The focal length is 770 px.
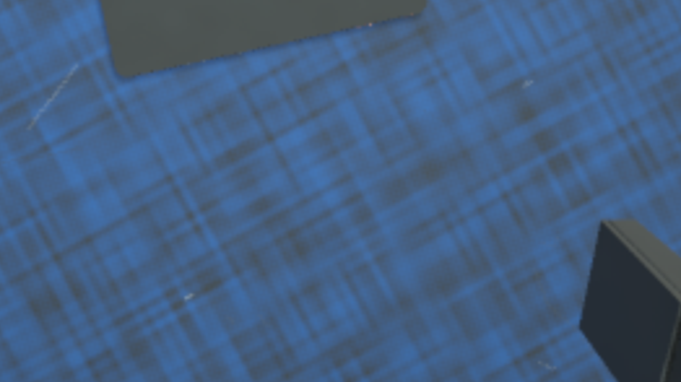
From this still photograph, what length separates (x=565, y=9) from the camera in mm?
221

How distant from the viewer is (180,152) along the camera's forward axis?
203 millimetres

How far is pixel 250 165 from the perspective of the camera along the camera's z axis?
207mm

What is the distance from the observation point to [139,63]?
0.198 meters

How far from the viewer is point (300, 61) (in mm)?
208

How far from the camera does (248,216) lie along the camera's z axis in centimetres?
20.8

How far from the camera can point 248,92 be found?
0.205m

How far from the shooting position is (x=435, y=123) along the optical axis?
216mm
